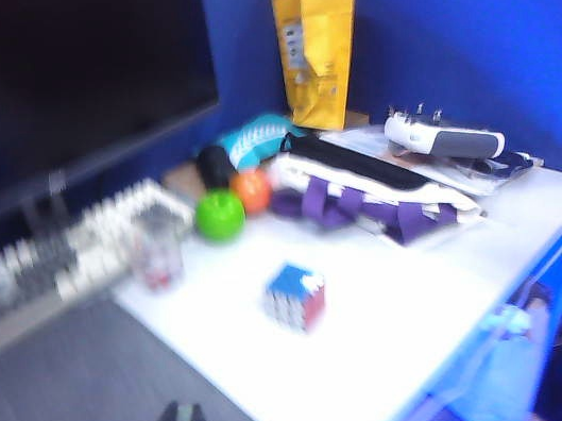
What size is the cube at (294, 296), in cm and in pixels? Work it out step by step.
Physical size ≈ 7.5 cm
Opposite edges: (267, 288), (323, 306)
Apparent size = √((323 - 267)² + (306 - 288)²) = 59 px
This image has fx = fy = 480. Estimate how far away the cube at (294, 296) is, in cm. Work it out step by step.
Depth = focal length × physical size / apparent size = 480 × 7.5 / 59 = 61.0 cm
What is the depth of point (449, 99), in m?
0.877
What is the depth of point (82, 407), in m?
0.519
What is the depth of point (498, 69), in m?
0.791
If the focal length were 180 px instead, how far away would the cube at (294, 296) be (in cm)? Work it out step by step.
Depth = focal length × physical size / apparent size = 180 × 7.5 / 59 = 22.9 cm
